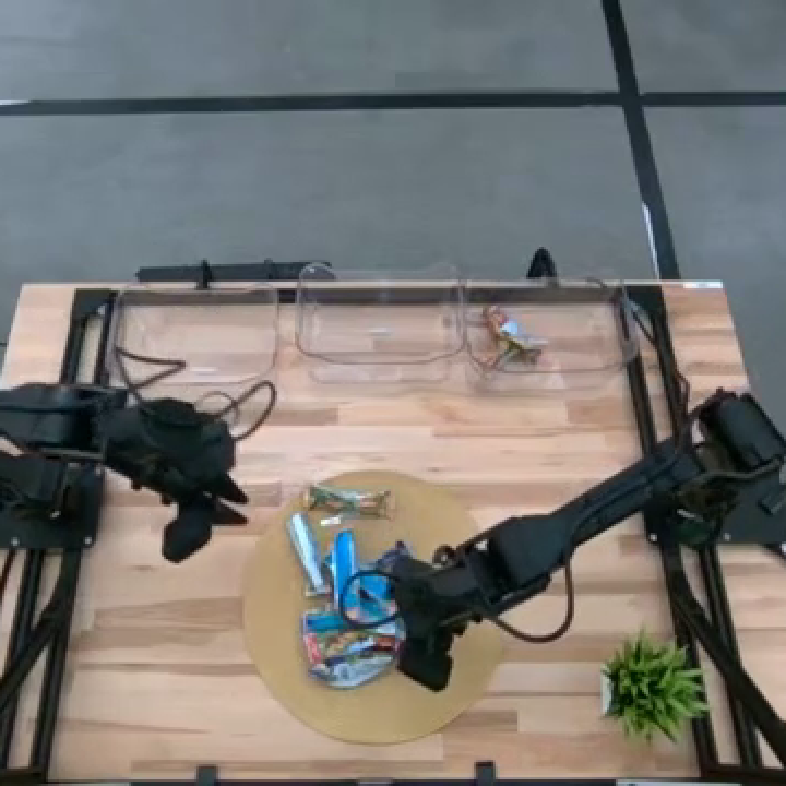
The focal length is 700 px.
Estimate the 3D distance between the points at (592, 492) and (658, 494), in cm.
6.1
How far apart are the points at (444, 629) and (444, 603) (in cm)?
13.3
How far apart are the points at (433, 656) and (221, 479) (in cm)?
32.2
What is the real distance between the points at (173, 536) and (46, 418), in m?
0.18
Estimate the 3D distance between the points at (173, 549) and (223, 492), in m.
0.12
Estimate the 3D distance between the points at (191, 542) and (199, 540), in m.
0.009
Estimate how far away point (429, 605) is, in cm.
71.8
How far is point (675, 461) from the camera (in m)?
0.65
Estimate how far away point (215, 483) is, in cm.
84.2
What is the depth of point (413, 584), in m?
0.73
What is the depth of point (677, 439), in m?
0.66
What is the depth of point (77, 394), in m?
0.70
